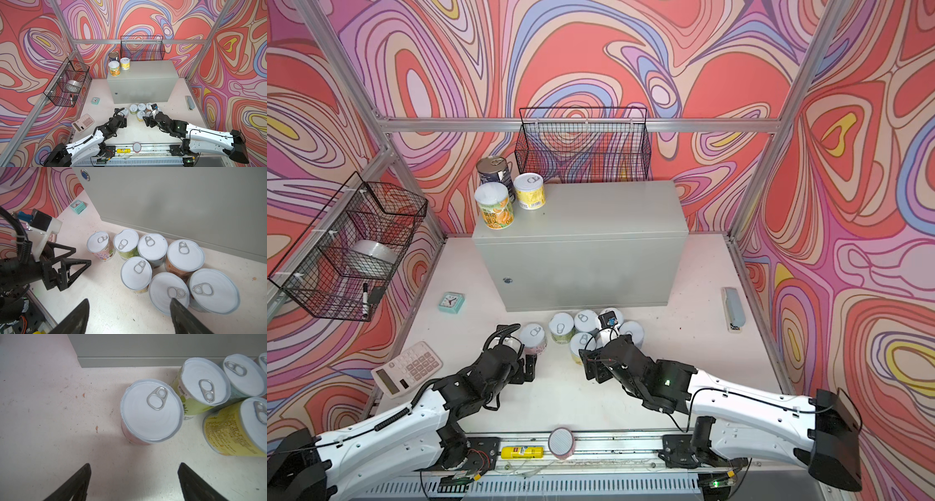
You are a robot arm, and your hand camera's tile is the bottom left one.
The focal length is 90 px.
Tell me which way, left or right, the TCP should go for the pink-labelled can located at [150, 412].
Pretty sure it's right.
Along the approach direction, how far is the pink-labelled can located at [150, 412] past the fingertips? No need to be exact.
4cm more.
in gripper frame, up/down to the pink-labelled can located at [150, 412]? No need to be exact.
A correction of 4cm up.
